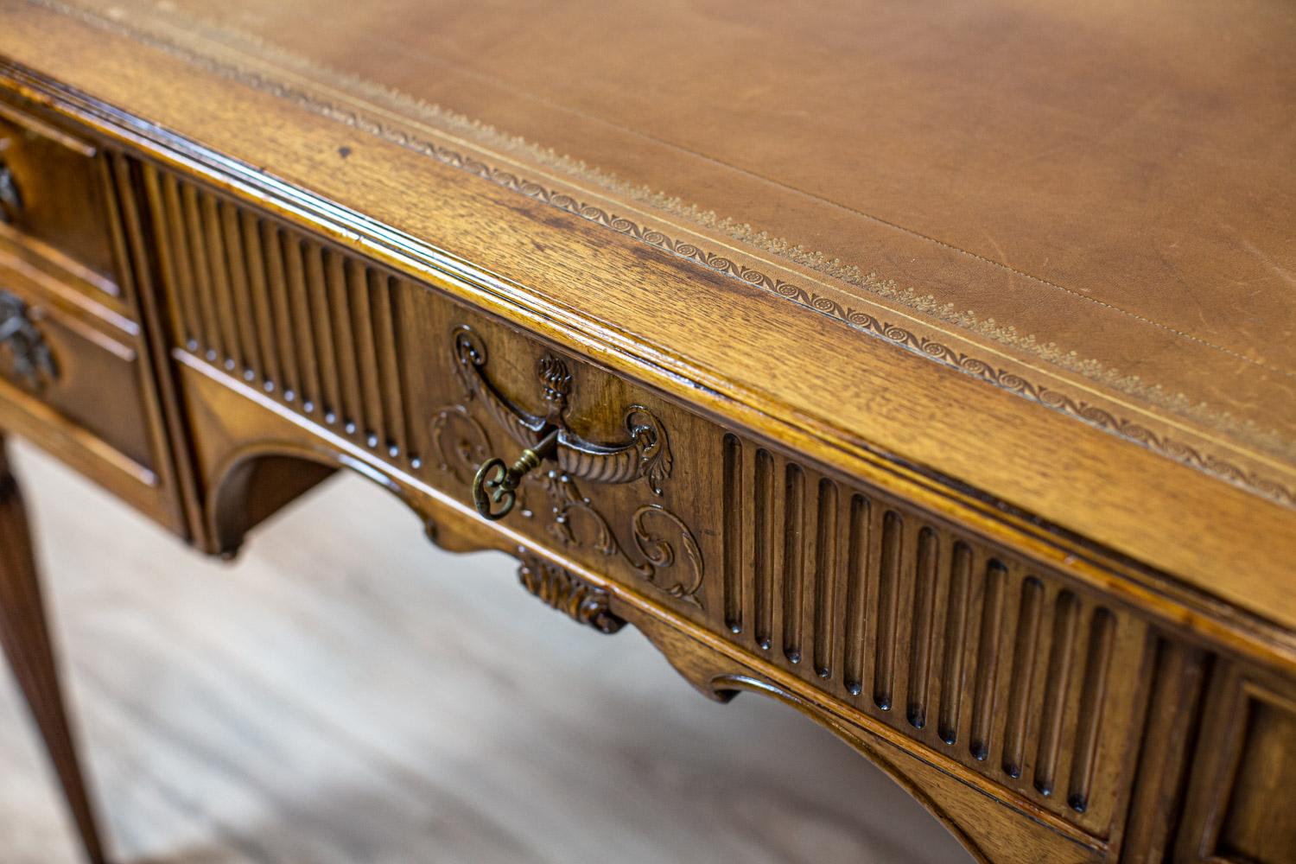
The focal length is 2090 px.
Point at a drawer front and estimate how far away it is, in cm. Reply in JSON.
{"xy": [668, 506], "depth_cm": 96.0}
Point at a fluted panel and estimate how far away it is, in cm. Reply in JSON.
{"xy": [927, 628], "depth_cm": 90.5}
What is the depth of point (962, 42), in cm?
112.2
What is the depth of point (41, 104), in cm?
108.7
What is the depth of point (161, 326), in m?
1.16
